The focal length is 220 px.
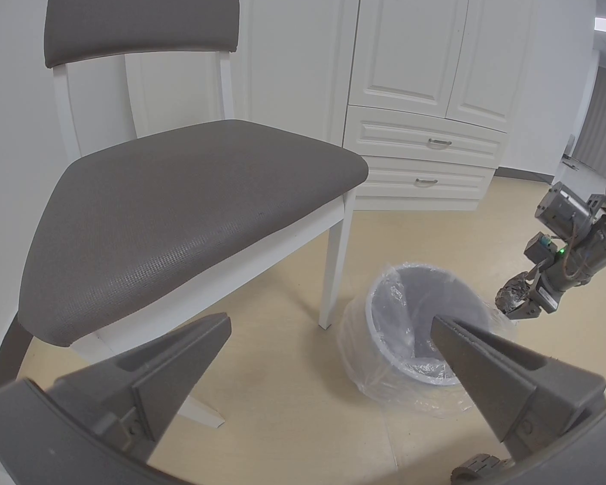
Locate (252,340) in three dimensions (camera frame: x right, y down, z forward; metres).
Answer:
(-0.123, 0.239, 0.527)

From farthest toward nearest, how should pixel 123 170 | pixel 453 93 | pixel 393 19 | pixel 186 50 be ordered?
pixel 453 93
pixel 393 19
pixel 186 50
pixel 123 170

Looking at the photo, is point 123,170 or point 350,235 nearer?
point 123,170

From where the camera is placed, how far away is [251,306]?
23.62 inches

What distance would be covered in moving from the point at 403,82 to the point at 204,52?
0.68 m

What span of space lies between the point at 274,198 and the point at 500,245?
1.08 meters

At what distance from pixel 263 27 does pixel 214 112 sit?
0.32 metres

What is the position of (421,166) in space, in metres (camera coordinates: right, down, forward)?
(0.490, -0.306, 0.805)

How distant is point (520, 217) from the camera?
94.9 centimetres

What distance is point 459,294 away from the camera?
1.184ft

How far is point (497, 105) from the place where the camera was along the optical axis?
60.1 cm

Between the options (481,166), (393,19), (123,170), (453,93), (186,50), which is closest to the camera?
(123,170)

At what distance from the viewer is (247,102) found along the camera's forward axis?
646mm

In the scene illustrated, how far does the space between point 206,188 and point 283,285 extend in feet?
1.62

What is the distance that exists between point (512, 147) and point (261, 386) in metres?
2.16

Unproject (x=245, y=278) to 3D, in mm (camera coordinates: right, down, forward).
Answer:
(-59, 37, 227)

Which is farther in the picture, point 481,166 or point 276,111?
point 481,166

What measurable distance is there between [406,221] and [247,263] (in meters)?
0.87

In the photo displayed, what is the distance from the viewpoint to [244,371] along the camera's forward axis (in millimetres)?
472

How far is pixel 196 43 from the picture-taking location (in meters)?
0.32

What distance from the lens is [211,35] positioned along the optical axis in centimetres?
31.9

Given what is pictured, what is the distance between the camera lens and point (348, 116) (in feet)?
2.23

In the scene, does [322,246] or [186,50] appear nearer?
[186,50]
